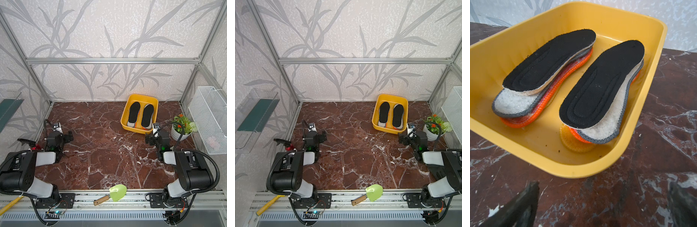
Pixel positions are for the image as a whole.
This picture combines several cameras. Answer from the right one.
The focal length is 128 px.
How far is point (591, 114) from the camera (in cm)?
16.8
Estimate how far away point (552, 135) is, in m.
0.186
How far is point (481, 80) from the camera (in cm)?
19.7
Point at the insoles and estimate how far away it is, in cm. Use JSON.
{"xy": [601, 84], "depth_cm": 20.1}
